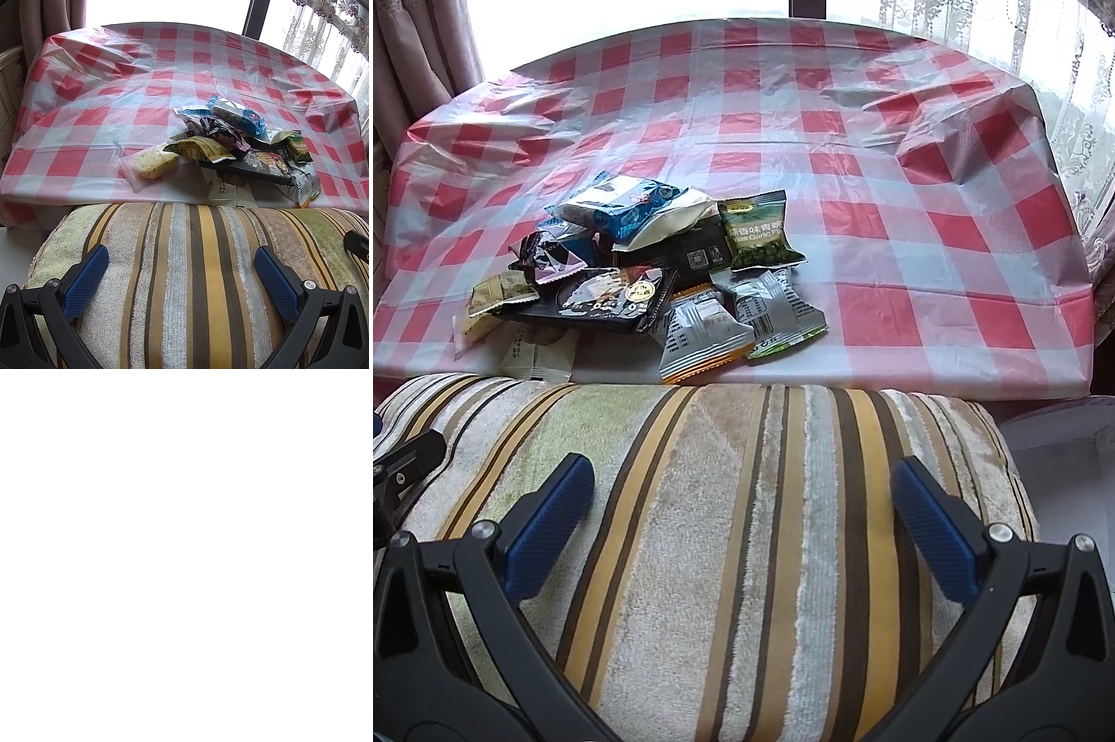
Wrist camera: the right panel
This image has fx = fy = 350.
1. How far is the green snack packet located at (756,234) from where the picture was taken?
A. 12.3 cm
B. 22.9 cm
B.
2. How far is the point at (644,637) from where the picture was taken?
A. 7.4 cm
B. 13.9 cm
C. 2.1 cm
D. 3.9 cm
A.
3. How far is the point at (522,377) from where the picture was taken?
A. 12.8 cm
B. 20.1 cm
B.
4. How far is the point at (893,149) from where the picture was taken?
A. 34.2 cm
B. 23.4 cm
A.
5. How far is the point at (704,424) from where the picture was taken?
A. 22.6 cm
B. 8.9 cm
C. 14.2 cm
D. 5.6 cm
C.
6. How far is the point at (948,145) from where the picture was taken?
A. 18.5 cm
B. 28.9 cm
B.
